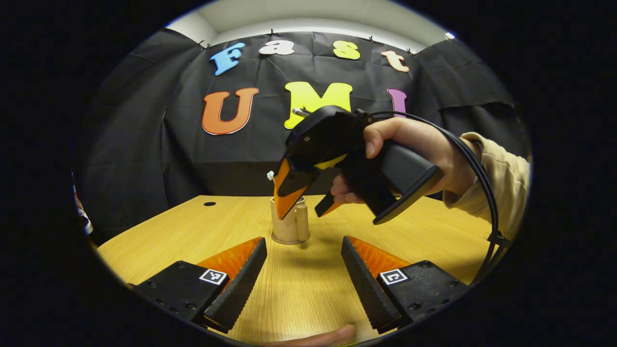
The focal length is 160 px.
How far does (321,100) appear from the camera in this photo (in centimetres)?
65.9

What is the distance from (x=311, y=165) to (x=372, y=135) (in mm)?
73

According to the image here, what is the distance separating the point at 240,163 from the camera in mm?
621

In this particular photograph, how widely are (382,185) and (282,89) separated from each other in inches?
28.49

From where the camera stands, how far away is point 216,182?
62.0 centimetres

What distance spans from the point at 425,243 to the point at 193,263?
0.444 metres

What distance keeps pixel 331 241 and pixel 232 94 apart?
80.0 centimetres

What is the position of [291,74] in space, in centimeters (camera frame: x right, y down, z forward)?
(-7.6, -59.5, 63.1)

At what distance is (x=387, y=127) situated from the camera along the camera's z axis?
127 millimetres

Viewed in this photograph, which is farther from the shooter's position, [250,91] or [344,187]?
[250,91]

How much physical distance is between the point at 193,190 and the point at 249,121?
461 millimetres

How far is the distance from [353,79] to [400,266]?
0.926m

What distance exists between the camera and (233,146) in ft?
2.002

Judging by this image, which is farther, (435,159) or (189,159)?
(189,159)

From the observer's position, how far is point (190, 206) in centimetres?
44.9

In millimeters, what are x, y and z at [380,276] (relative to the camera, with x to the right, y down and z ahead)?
(45, 70, 68)

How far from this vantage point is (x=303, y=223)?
0.282 meters

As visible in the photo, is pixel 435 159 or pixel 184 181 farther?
pixel 184 181

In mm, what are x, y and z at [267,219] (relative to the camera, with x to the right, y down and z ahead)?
(-108, 135, 402)

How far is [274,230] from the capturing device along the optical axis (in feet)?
0.977

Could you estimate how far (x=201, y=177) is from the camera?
0.601 m

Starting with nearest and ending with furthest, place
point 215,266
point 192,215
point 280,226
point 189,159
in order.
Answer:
point 215,266 → point 280,226 → point 192,215 → point 189,159

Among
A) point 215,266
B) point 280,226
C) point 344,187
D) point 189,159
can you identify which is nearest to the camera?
point 215,266
